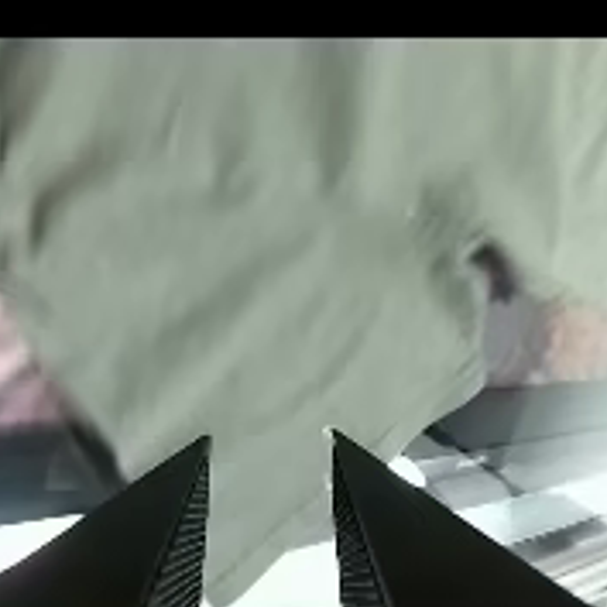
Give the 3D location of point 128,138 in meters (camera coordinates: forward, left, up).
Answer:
(0.258, 0.055, 0.051)

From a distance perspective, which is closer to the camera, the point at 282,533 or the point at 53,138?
the point at 53,138

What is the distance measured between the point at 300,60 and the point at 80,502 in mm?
179

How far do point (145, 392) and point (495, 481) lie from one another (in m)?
0.280

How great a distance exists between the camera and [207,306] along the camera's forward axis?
1.000 ft

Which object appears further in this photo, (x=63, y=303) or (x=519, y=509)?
(x=519, y=509)

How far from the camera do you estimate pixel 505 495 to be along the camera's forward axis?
51.9cm

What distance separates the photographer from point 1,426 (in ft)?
0.881

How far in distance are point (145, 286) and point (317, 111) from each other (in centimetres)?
8.9

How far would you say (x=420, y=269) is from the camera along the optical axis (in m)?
0.377

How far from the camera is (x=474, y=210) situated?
38.2 cm

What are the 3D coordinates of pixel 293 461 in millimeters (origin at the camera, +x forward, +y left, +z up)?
(374, 5, -72)

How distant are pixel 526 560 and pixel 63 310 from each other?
412mm

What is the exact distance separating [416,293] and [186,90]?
0.525ft

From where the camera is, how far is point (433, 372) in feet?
1.369

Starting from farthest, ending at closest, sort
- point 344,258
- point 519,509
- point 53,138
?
point 519,509
point 344,258
point 53,138

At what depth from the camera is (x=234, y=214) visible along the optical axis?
0.297 meters

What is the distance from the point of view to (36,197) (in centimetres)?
24.5

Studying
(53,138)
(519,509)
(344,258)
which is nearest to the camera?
(53,138)

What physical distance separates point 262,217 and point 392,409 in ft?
0.476

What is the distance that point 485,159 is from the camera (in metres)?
0.372

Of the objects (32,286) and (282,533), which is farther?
(282,533)

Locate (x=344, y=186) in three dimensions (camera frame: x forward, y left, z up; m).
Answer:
(0.326, -0.016, 0.046)
